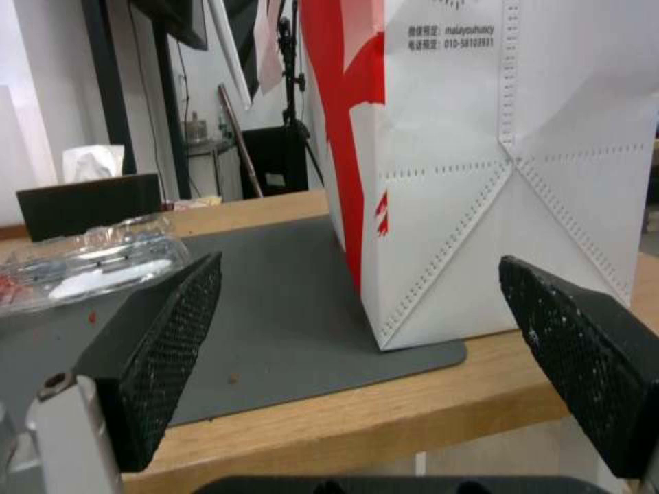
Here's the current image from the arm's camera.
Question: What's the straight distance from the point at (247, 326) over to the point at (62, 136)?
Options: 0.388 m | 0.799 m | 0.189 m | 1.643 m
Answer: 0.799 m

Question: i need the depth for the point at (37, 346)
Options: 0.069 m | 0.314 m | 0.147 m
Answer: 0.314 m

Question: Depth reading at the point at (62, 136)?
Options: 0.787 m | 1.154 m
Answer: 0.787 m

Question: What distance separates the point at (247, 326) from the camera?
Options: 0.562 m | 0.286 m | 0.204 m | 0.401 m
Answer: 0.286 m

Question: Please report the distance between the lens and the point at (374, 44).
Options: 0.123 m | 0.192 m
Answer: 0.192 m

